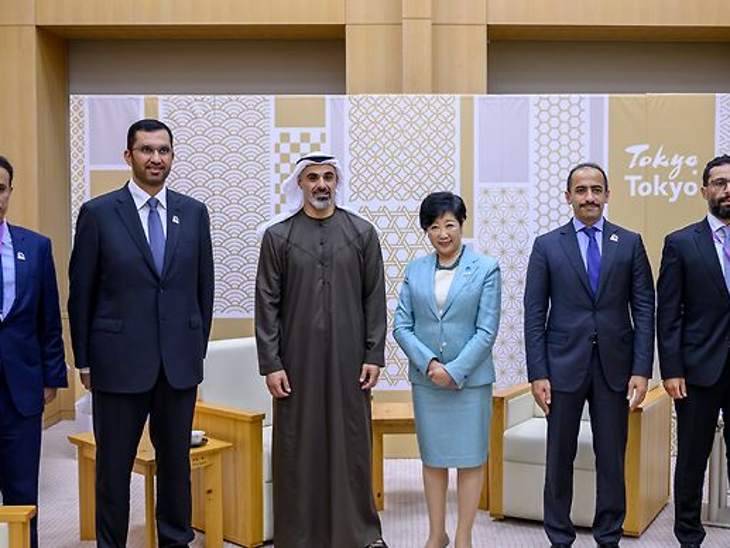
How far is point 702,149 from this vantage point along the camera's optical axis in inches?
224

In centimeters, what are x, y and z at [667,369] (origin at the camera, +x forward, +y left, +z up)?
(370, -121, -38)

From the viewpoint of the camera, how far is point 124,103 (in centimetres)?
561

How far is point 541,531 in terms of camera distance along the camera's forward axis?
4402 millimetres

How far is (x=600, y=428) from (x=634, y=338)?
1.27 feet

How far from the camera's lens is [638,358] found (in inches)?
145

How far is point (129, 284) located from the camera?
10.8 feet

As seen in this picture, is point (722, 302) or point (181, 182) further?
point (181, 182)

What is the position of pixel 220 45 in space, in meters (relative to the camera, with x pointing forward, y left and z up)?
(7.13, 1.12, 1.77)

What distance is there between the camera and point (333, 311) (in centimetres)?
351

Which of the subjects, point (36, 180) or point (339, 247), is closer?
point (339, 247)

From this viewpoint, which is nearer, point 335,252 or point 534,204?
point 335,252

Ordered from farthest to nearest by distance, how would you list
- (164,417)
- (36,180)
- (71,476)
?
(36,180)
(71,476)
(164,417)

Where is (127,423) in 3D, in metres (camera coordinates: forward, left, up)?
(3.37, 0.87, -0.55)

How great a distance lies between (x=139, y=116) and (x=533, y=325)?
3.03m

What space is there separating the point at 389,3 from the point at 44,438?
3.91 meters

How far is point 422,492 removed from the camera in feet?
16.6

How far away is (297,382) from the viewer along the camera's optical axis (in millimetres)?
3509

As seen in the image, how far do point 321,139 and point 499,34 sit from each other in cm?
201

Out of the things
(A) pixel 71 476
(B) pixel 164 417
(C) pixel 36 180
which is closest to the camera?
(B) pixel 164 417

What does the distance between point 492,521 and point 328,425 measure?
1.42 metres

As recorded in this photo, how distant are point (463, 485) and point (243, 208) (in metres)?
2.56

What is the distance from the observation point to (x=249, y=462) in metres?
4.02
